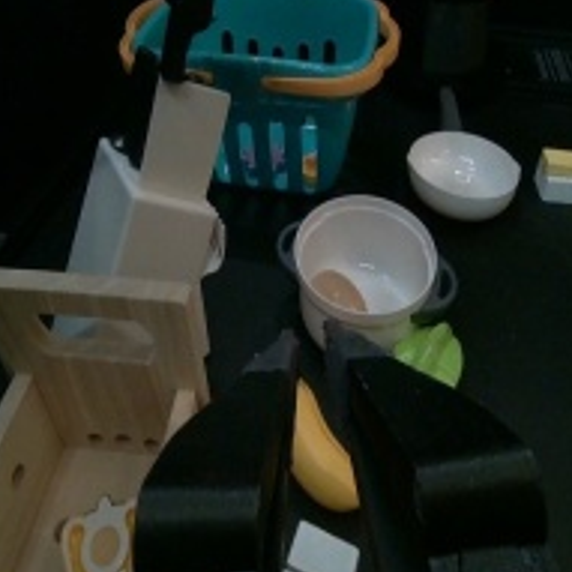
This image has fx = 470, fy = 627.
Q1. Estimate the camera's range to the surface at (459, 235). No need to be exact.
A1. 472 mm

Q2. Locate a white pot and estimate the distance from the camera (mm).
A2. (363, 271), 431 mm

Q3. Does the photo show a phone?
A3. no

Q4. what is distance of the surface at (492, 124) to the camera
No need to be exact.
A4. 601 mm

